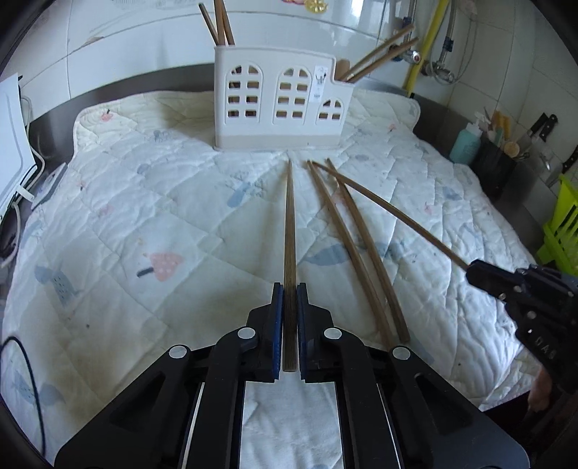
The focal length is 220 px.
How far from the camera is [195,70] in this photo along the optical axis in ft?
0.952

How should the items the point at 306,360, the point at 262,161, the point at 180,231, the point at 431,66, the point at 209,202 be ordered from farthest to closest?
the point at 431,66 > the point at 262,161 > the point at 209,202 > the point at 180,231 > the point at 306,360

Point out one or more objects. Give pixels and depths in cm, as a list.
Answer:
- white windowed plastic holder (282,105): 25.0 cm
- long brown wooden chopstick (289,231): 17.4 cm

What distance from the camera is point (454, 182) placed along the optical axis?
324 millimetres

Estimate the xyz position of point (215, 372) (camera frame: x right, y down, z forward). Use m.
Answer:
(-0.023, 0.042, 0.055)

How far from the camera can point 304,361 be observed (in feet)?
0.223

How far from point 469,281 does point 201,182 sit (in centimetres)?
27.3

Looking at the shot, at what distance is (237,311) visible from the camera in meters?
0.136

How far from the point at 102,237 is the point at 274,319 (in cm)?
18.4

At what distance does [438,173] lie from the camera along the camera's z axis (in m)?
0.337

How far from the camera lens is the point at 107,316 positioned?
0.110 m

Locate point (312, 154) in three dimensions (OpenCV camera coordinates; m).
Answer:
(0.030, -0.110, 0.296)

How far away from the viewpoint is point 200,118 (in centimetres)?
34.5

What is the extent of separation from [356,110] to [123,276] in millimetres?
493

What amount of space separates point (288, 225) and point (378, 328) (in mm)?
106

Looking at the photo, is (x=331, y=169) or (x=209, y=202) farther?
(x=331, y=169)

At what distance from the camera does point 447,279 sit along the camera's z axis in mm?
174

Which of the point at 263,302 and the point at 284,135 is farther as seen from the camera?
the point at 284,135
